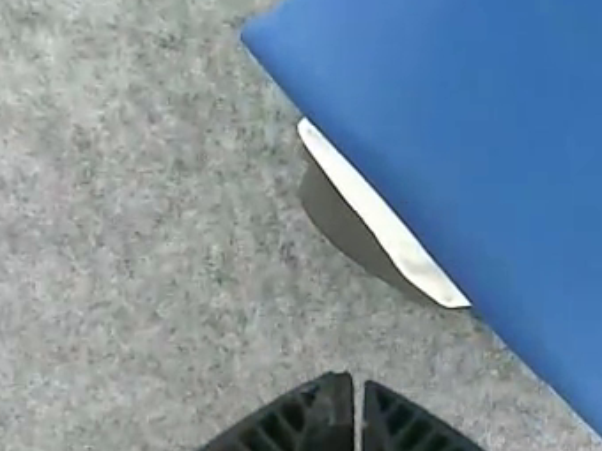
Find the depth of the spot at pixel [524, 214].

157 millimeters

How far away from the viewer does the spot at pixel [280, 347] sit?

230 millimeters

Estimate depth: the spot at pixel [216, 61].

225 millimeters

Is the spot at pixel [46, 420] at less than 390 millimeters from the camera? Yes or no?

Yes

